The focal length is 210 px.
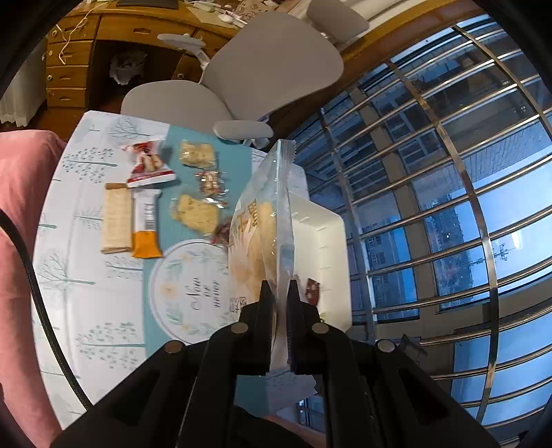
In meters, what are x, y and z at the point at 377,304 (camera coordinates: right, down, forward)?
(0.319, 0.219, 0.578)

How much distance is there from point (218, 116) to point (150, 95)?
12.33 inches

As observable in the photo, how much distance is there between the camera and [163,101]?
2.062 ft

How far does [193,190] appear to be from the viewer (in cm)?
41.4

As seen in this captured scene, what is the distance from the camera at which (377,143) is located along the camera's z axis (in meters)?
0.61

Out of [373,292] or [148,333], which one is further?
[373,292]

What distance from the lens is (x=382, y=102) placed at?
23.26 inches

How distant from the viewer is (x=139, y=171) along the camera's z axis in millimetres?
305

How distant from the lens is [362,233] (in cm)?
64.1

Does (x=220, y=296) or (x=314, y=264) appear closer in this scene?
(x=220, y=296)

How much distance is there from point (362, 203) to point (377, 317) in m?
0.37

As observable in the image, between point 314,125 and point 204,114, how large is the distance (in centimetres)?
47.9

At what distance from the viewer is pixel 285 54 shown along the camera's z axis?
563mm

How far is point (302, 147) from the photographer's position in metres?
0.90

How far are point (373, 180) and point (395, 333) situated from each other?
0.49 meters

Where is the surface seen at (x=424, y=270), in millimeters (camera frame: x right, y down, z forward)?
(414, 104, 478)

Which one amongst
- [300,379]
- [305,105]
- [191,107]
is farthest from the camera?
[305,105]

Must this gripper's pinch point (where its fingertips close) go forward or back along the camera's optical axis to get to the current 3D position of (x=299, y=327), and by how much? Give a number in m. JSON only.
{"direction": "back", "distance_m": 0.053}

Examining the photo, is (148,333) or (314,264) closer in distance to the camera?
(148,333)

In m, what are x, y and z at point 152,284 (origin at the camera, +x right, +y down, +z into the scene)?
(-0.208, 0.087, 0.312)

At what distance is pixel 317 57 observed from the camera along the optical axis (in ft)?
1.74

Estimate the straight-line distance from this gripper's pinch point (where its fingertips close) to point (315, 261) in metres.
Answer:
0.46

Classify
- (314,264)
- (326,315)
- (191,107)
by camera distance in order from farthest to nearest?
1. (191,107)
2. (314,264)
3. (326,315)

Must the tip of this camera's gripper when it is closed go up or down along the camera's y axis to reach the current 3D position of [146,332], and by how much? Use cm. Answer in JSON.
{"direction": "down", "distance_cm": 12.9}

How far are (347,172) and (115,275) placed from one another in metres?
0.73

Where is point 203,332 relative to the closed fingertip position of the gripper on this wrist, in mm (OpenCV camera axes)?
(-129, 144, 206)

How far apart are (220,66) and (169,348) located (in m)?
0.96
